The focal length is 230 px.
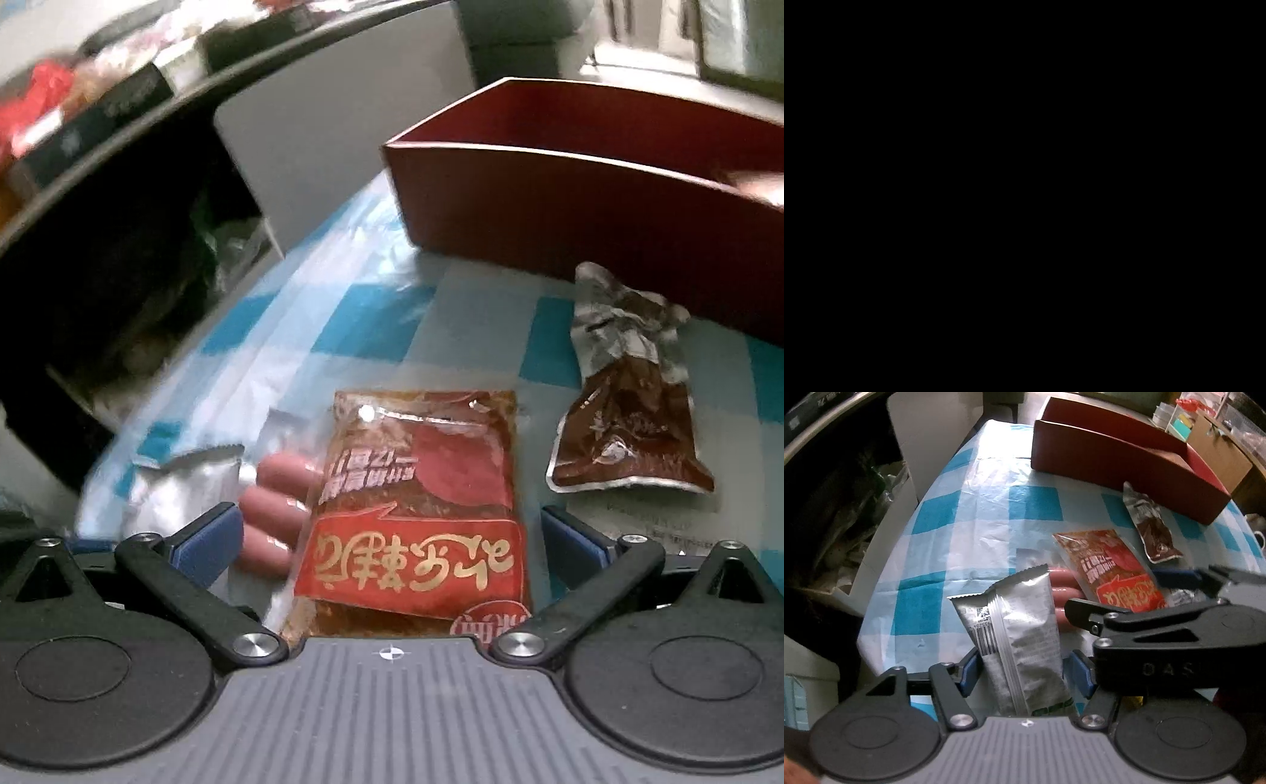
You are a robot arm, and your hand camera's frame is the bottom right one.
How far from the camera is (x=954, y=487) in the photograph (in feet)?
0.760

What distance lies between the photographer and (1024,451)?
0.269 m

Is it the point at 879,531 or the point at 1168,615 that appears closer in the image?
the point at 1168,615

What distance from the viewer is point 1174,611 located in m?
0.091

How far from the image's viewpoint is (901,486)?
0.295 m

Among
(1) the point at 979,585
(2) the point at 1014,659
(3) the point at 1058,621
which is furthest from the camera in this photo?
(1) the point at 979,585

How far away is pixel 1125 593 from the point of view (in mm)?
158

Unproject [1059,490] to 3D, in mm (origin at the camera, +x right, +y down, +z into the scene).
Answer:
(38, -126, 232)

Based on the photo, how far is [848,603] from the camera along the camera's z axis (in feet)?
0.729

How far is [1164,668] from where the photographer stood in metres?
0.066

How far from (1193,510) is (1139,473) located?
0.105 m

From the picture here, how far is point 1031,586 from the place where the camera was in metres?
0.141

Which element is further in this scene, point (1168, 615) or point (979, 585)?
point (979, 585)

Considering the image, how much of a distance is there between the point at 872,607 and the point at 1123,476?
313 millimetres

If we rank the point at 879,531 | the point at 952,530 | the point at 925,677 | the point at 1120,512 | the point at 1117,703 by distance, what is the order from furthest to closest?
the point at 879,531 > the point at 1120,512 > the point at 952,530 > the point at 925,677 > the point at 1117,703

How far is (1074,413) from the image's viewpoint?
0.280 metres

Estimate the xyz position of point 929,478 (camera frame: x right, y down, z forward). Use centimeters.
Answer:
(-21.5, -27.4, 41.1)

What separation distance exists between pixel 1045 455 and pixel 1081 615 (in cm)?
20.1

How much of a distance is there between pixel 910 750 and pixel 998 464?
0.976 feet

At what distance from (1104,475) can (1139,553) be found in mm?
111

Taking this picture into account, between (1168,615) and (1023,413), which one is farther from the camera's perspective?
(1023,413)

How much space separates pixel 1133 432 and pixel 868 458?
0.459 m

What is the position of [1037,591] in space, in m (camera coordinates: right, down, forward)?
(0.007, -0.006, 0.140)
